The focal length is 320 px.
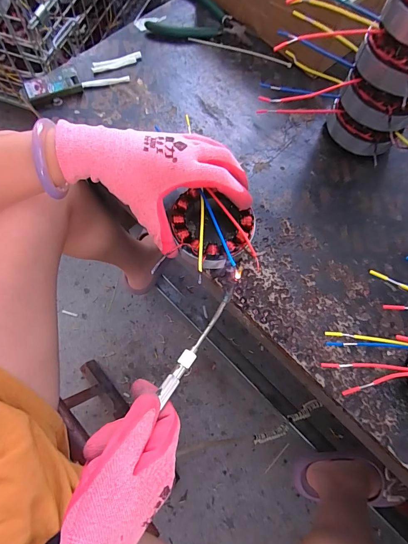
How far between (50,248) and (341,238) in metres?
0.336

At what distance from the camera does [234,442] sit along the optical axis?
782 millimetres

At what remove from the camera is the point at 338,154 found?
0.411m

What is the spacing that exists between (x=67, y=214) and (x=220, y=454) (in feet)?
2.223

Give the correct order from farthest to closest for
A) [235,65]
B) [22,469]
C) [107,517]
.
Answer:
[235,65] > [22,469] > [107,517]

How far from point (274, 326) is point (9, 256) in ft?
0.947

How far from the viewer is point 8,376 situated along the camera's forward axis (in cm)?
35.8

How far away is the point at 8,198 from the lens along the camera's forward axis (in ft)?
0.970

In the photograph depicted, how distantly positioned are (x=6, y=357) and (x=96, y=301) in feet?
1.801

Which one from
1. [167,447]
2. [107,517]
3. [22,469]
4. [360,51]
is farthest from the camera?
[360,51]

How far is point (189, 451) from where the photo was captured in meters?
0.765

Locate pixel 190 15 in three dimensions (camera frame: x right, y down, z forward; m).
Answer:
(-0.021, -0.371, 0.478)

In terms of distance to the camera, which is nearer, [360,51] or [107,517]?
[107,517]

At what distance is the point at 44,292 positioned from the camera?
1.255ft

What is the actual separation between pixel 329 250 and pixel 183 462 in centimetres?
64.9

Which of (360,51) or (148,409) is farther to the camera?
(360,51)

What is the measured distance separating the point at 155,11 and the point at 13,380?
0.542m

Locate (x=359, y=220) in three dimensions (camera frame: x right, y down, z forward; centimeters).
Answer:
(18.0, -5.9, 38.0)

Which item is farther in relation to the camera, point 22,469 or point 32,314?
point 32,314

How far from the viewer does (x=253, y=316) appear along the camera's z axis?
333 millimetres

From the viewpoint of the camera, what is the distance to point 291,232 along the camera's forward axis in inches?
14.54

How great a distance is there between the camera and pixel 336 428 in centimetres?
80.2

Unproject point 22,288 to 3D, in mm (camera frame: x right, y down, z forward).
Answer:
(-206, 20, 357)
